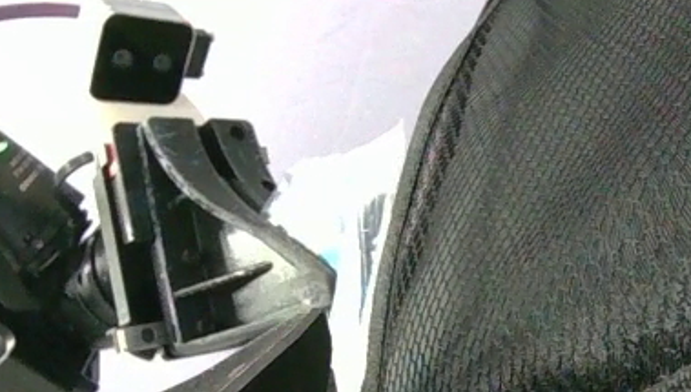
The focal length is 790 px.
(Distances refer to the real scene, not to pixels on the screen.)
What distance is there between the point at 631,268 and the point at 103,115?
0.30 metres

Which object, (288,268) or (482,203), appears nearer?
(482,203)

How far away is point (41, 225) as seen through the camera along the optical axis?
40.5 cm

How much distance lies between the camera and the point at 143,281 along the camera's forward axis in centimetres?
34.5

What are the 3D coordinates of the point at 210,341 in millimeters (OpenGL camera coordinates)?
(-52, -59, -330)

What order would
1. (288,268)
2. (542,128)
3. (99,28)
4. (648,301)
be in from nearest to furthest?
(648,301)
(542,128)
(288,268)
(99,28)

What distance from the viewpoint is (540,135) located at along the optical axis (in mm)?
157

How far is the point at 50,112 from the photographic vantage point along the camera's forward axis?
0.72 m

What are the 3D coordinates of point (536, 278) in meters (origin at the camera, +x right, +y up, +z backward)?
(0.031, -0.013, -0.126)

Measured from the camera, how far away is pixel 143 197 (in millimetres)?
346

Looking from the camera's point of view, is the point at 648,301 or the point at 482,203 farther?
the point at 482,203

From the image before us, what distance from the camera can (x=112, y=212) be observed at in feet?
1.15

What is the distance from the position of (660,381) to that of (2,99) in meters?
0.71

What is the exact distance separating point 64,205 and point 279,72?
1.048 feet

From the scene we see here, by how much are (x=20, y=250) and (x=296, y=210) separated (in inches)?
6.18

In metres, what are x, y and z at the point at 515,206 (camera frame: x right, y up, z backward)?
(0.032, -0.002, -0.148)

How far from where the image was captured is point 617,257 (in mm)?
107

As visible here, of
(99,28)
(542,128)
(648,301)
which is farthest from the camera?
(99,28)

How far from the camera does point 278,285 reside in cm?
30.9

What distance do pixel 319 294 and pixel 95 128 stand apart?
0.13 meters

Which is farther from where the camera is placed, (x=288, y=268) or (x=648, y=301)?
(x=288, y=268)

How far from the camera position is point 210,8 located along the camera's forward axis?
688 mm

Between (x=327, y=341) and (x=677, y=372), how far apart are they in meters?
0.08
